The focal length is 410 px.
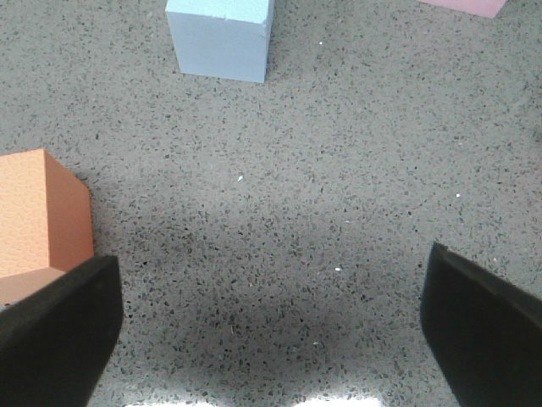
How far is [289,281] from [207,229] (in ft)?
0.195

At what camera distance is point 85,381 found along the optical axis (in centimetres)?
8.1

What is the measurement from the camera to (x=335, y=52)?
12.11 inches

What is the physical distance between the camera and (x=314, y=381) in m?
0.231

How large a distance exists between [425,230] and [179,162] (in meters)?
0.163

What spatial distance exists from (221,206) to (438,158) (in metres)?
0.148

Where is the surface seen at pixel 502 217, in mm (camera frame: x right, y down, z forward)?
(148, 21, 268)

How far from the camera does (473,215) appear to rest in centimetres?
26.7

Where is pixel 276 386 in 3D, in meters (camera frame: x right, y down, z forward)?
(0.003, 0.110, 0.229)

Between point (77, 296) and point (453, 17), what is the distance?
0.337 metres

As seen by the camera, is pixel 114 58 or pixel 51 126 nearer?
pixel 51 126

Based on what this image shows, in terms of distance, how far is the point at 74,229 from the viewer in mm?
226

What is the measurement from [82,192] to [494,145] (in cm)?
27.0

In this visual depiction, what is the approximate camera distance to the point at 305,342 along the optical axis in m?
0.237

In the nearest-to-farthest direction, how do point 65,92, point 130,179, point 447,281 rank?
point 447,281
point 130,179
point 65,92

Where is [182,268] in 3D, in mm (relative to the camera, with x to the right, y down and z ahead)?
(-53, 50, 249)

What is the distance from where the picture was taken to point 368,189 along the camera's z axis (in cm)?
27.1

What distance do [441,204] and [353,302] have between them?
87mm

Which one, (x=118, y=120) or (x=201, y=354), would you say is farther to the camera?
(x=118, y=120)

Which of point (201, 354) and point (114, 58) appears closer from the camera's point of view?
point (201, 354)

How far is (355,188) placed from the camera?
0.271 metres

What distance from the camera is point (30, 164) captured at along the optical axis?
20.4cm

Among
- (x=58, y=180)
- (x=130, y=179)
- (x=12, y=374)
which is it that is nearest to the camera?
(x=12, y=374)
